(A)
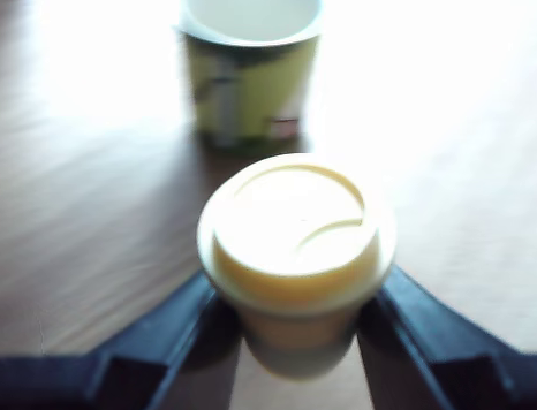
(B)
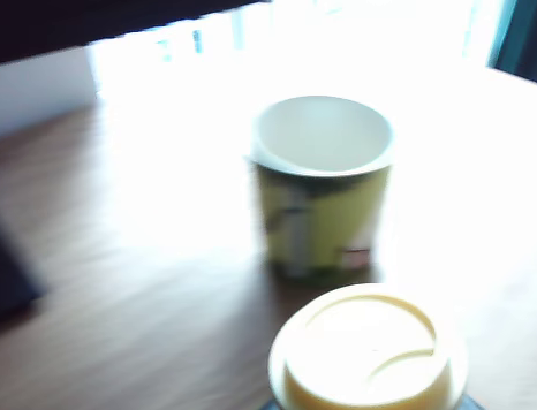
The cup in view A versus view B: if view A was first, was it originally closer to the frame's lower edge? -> no
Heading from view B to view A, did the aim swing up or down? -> down
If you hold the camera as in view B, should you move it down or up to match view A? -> down
